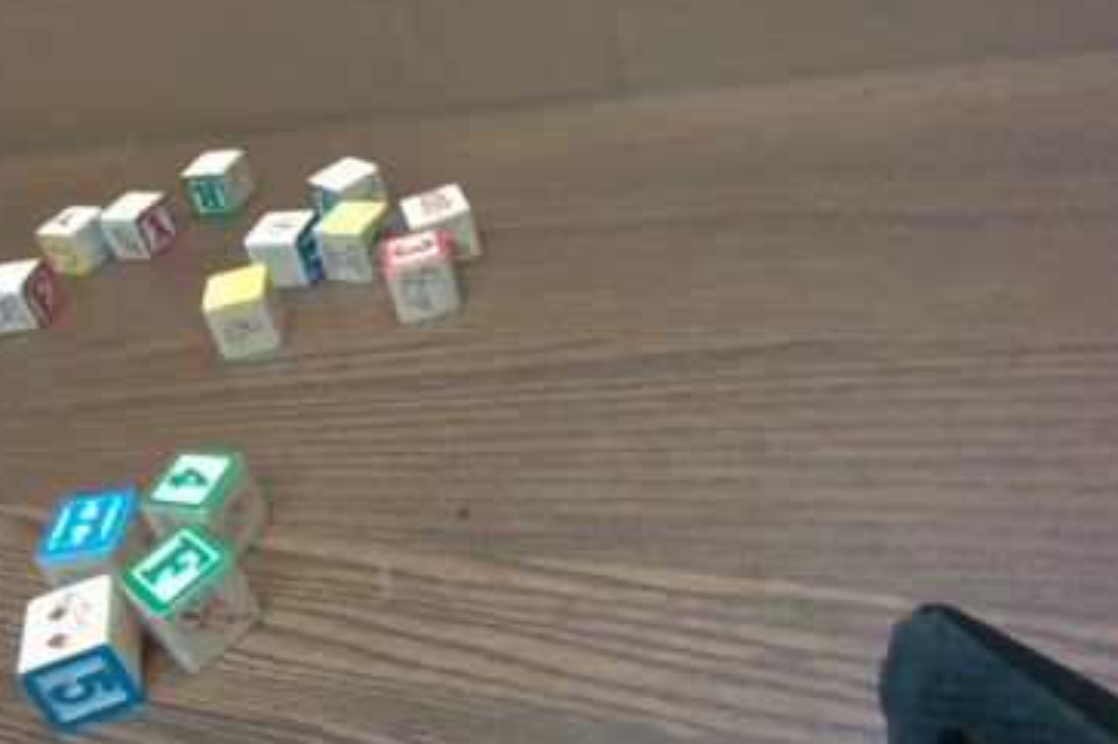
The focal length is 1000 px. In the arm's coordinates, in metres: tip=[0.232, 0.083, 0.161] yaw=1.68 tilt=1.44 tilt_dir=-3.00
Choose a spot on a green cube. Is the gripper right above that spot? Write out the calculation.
Green cube: pixel (176, 567)
Where the gripper would land: below the image
Gap right in the image: about -0.117 m
Gap up in the image: about 0.163 m
Image right, in the arm's axes = (cos(yaw), sin(yaw)) = (cos(1.68), sin(1.68)) = (-0.109, 0.994)
Image up, in the arm's axes = (-sin(yaw), cos(yaw)) = (-0.994, -0.109)
Move = gap right * image right + gap up * image up = -0.117 * (-0.109, 0.994) + 0.163 * (-0.994, -0.109) = (-0.149, -0.134) m
Goal = tip + move = (0.232, 0.083) + (-0.149, -0.134) = (0.083, -0.051) m
Length of the move = sqrt((-0.149)^2 + (-0.134)^2) = 0.200 m
Lined up (within 0.02 m)? 0.200 >= 0.02, so no
